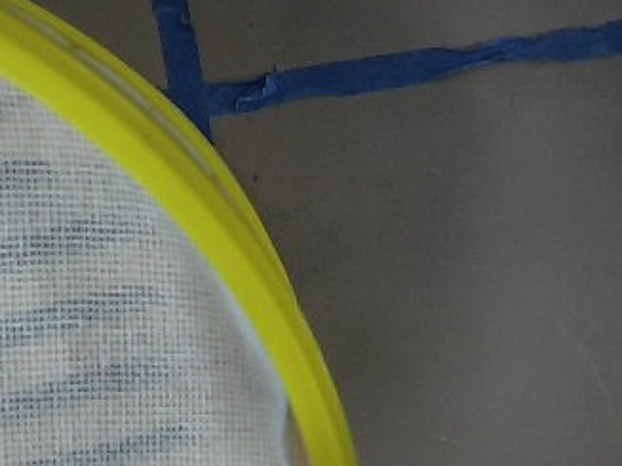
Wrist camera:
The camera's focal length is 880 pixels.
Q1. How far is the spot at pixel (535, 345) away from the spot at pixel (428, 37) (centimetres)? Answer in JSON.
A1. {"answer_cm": 9.9}

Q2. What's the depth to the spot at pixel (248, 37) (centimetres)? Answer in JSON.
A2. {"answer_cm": 24.9}

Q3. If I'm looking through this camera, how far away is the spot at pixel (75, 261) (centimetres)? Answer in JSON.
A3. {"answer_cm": 16.1}

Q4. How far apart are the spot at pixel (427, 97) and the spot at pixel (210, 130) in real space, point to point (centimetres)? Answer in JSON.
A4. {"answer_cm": 6.4}

